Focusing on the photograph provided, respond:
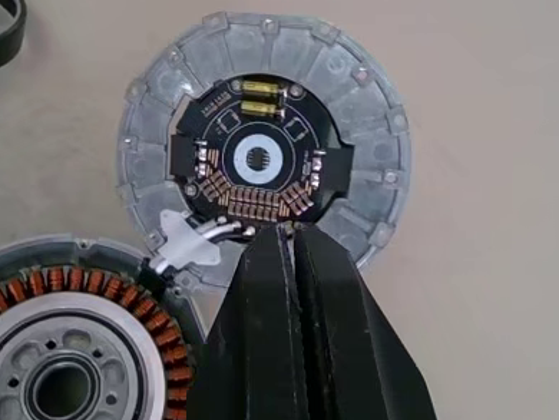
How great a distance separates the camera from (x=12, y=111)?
0.746ft

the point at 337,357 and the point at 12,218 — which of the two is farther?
the point at 12,218

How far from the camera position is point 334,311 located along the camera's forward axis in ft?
0.25

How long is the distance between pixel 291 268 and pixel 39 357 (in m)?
0.11

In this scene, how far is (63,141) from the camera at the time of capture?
0.23m

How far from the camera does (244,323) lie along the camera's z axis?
7.4 cm

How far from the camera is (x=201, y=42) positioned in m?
0.17

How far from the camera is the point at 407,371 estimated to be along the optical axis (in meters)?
0.07

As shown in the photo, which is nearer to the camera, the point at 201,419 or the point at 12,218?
the point at 201,419

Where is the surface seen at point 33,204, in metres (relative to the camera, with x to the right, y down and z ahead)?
(-0.094, -0.002, 0.210)

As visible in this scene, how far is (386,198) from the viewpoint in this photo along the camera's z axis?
6.70 inches

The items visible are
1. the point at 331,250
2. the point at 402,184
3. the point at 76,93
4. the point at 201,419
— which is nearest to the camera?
the point at 201,419

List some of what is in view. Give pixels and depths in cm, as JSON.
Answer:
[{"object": "housing", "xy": [194, 242], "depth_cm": 17.8}]

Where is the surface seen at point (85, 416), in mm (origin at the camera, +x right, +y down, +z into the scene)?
(-55, 58, 160)

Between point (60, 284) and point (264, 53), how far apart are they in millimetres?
96

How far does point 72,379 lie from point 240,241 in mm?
64

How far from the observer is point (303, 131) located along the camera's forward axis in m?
0.17
